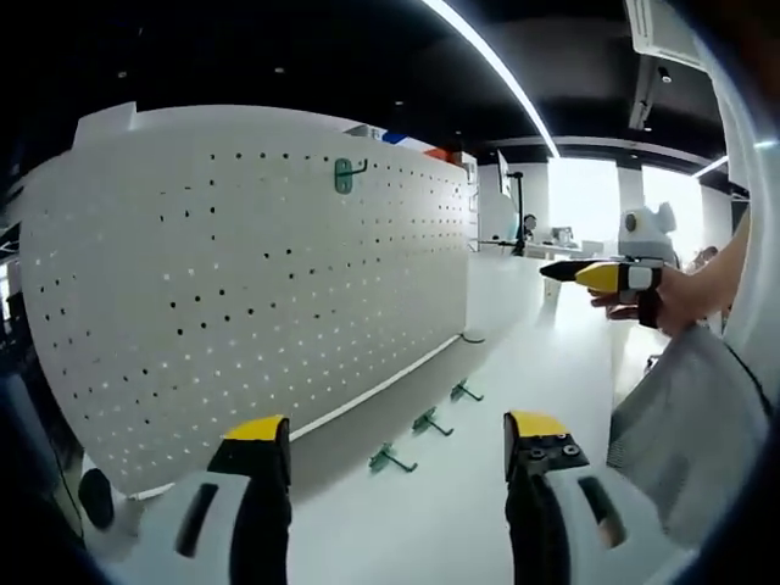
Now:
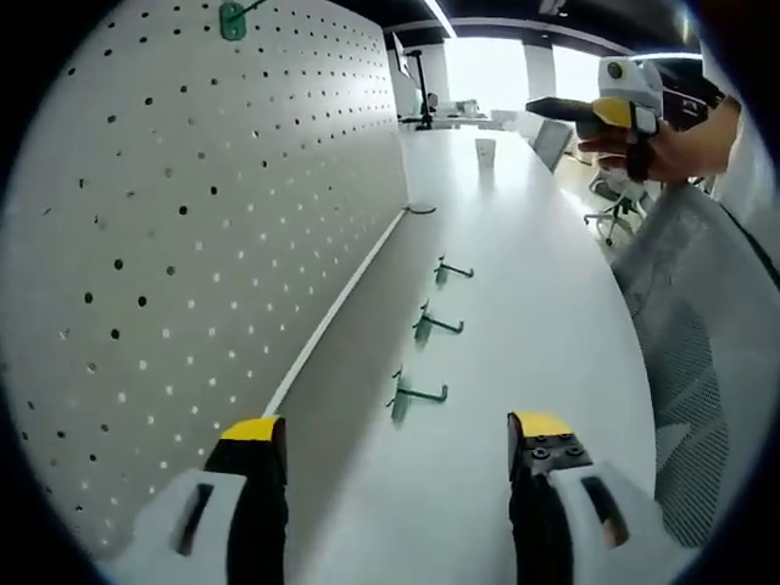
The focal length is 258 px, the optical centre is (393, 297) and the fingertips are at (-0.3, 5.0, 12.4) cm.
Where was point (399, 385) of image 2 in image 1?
[384, 450]
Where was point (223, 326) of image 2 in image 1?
[273, 378]
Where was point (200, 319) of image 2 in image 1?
[260, 369]
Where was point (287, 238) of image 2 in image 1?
[338, 341]
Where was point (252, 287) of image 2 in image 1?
[302, 364]
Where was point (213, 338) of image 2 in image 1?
[264, 382]
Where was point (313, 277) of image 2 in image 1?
[349, 373]
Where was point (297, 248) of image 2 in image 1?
[343, 350]
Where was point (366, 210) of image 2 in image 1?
[418, 330]
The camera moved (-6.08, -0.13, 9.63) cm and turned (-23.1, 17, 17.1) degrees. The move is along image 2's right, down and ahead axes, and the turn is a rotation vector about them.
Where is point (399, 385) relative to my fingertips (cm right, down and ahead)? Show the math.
In image 1: (384, 450)
Lens distortion: too large to triangulate
Estimated depth ≈ 20.7 cm
Right of the camera ≈ 0.5 cm
Down from the camera ≈ 7.3 cm
Offset = (right, down, depth) − fingertips = (0.5, 7.3, 20.7) − (-0.3, 5.0, 12.4) = (0.8, 2.3, 8.3) cm
Would closing now pinch that exact spot? no
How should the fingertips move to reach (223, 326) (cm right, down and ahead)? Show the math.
In image 1: (273, 378)
Lens distortion: too large to triangulate
Estimated depth ≈ 15.0 cm
Right of the camera ≈ -11.8 cm
Down from the camera ≈ 2.0 cm
Offset = (right, down, depth) − fingertips = (-11.8, 2.0, 15.0) − (-0.3, 5.0, 12.4) = (-11.5, -3.0, 2.6) cm
Would closing now pinch that exact spot? no
